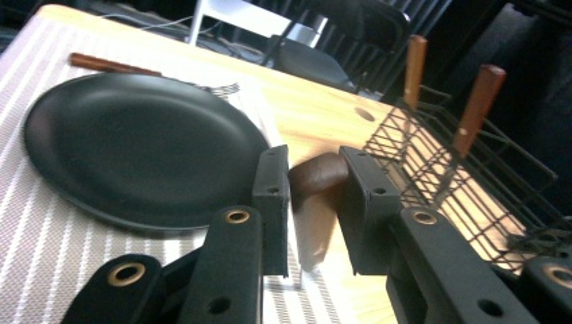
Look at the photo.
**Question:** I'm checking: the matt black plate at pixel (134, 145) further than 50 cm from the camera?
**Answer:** No

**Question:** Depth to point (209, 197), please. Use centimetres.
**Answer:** 26.6 cm

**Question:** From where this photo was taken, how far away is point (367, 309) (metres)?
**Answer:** 0.261 m

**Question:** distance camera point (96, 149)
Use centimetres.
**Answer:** 25.4 cm

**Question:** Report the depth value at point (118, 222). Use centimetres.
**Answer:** 19.8 cm

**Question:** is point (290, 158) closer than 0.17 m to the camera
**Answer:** No

